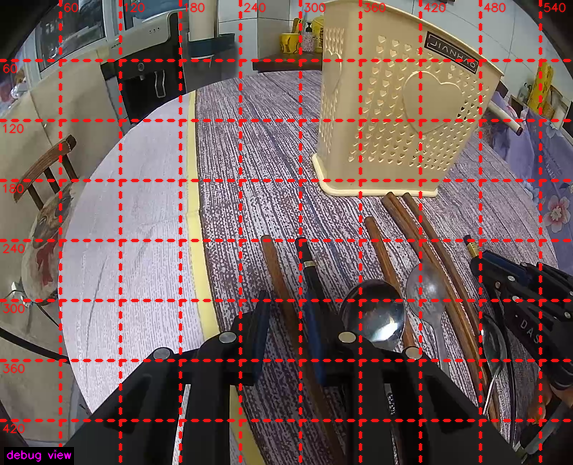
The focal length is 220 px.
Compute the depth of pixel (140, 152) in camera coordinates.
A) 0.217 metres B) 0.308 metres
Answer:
A
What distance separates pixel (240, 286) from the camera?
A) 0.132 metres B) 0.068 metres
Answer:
A
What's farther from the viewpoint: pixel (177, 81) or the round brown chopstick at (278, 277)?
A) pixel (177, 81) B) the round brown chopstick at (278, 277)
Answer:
A
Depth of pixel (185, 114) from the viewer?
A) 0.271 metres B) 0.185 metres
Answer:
A
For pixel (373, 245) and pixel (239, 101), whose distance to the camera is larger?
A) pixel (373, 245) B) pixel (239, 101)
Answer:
B
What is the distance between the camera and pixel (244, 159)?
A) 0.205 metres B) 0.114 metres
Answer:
A
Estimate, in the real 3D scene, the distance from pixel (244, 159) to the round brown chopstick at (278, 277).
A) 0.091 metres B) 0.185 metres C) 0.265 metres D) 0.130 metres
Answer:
D
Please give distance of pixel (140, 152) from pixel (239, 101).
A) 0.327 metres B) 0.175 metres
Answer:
B
